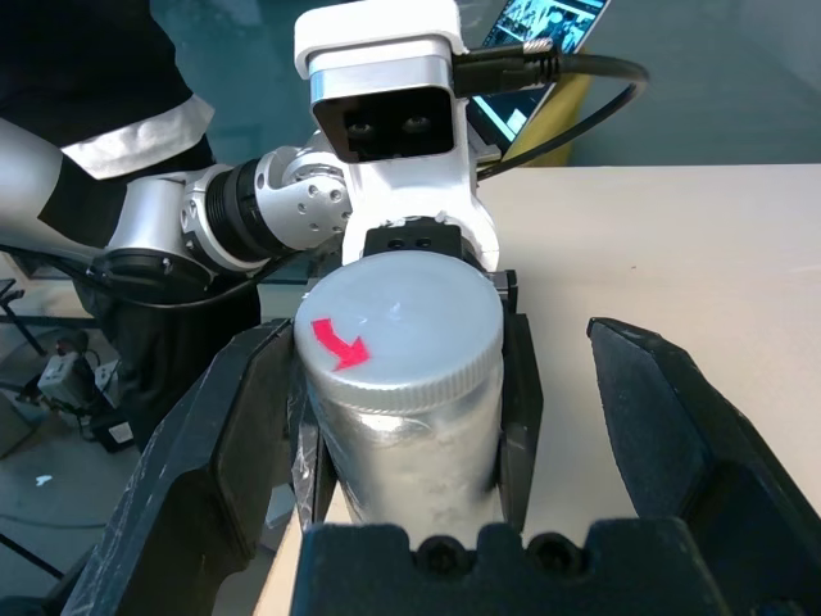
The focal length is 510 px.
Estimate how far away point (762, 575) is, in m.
0.070
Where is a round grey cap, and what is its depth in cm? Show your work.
Position in the image: (398, 333)
Endpoints: (295, 333), (502, 333)
Apparent size = 502 - 295 = 207 px
Actual size ≈ 5.2 cm
Depth = focal length × actual size / apparent size = 510 × 5.2 / 207 = 12.8 cm
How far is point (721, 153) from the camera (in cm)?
115.2
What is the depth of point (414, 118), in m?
0.174
